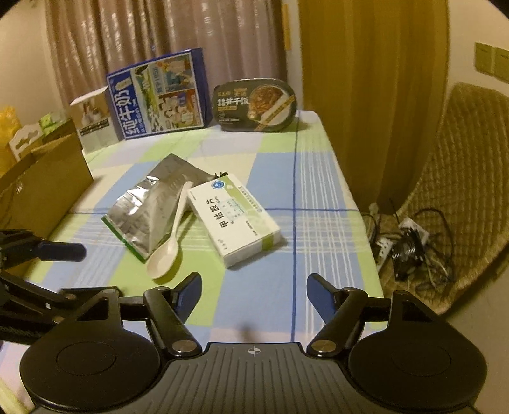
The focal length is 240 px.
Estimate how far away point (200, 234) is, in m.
0.304
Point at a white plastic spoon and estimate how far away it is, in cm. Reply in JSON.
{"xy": [169, 242], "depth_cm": 29.2}
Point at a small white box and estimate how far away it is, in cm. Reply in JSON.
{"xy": [92, 121], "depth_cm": 56.1}
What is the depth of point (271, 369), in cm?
4.9
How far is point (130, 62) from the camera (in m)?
1.199
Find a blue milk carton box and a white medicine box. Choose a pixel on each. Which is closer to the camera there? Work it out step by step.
Blue milk carton box: pixel (159, 96), depth ≈ 54.2 cm
White medicine box: pixel (235, 220), depth ≈ 27.1 cm
Depths: 27.1 < 54.2
Closer to the camera: white medicine box
